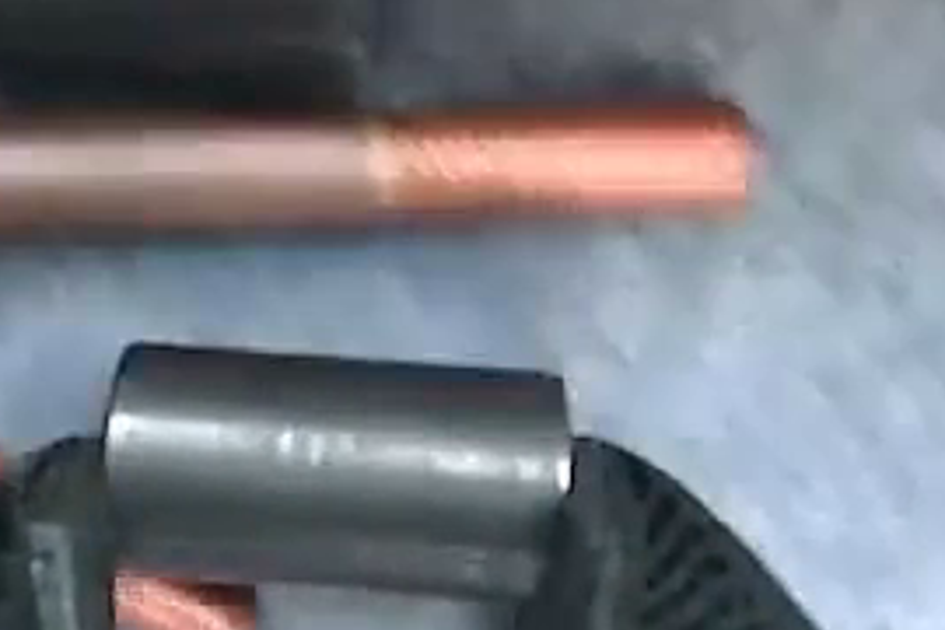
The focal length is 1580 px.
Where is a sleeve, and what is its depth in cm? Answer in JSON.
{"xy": [330, 456], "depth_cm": 11.3}
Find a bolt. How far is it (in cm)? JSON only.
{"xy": [267, 169], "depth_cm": 12.0}
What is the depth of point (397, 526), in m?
0.11
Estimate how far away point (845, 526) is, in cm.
13.7
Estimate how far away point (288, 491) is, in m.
0.11
